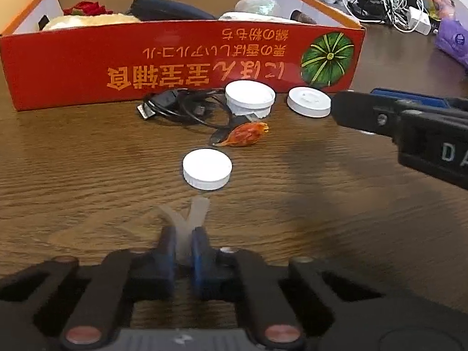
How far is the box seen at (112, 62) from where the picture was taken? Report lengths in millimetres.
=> 258 millimetres or so.
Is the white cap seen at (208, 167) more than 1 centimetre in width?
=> Yep
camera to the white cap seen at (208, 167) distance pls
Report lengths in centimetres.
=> Roughly 20.9 centimetres.
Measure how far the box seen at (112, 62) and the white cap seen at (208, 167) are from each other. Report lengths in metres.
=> They're about 0.117 metres apart.
